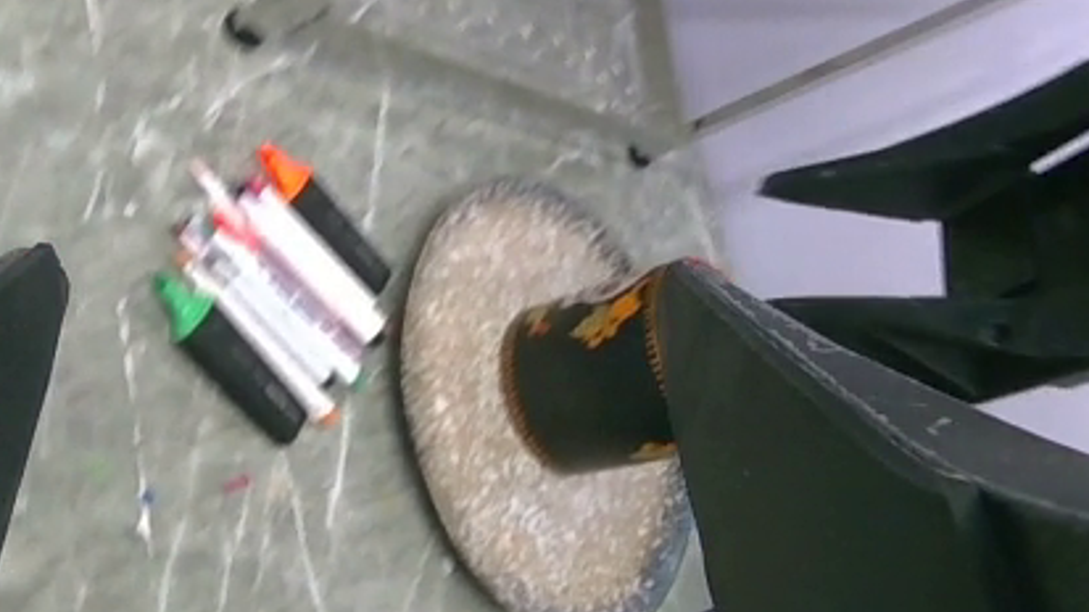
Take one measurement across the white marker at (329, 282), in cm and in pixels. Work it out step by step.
Actual size ~ 10.0 cm
Endpoints: (245, 191), (378, 334)
Apparent size = sqrt((378 - 245)**2 + (334 - 191)**2) = 195 px
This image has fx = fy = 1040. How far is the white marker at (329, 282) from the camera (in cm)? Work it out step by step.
Depth = focal length * actual size / apparent size = 1040 * 10.0 / 195 = 53.3 cm
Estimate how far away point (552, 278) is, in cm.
66.4
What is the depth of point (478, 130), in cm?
67.7
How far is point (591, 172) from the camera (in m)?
0.762
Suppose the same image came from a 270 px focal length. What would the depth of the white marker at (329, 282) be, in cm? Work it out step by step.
Depth = focal length * actual size / apparent size = 270 * 10.0 / 195 = 13.8 cm
